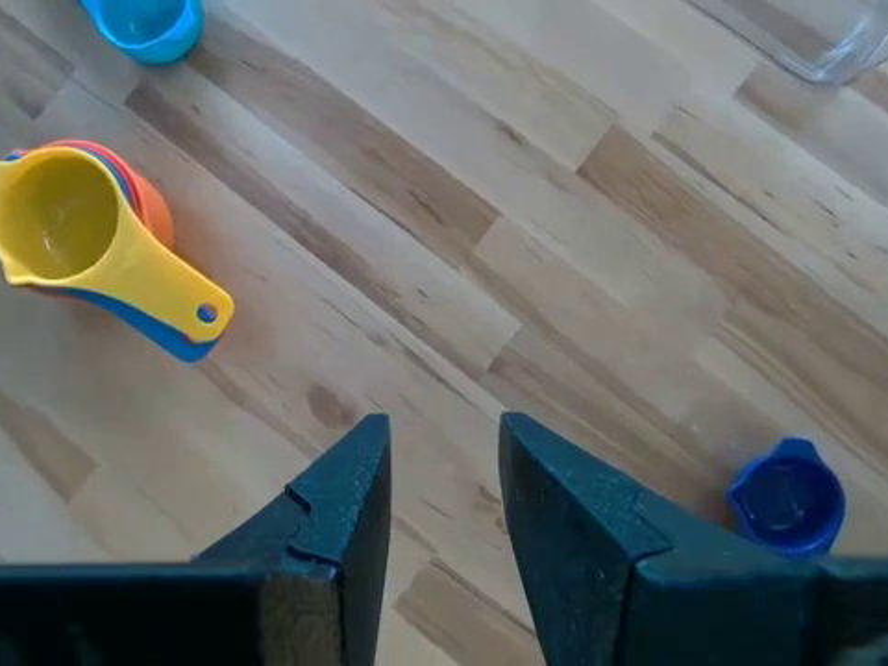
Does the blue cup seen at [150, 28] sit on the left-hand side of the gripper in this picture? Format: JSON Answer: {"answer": true}
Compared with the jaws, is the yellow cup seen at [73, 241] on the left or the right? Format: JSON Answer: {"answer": "left"}
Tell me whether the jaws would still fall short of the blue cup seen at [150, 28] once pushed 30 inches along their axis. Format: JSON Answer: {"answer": false}
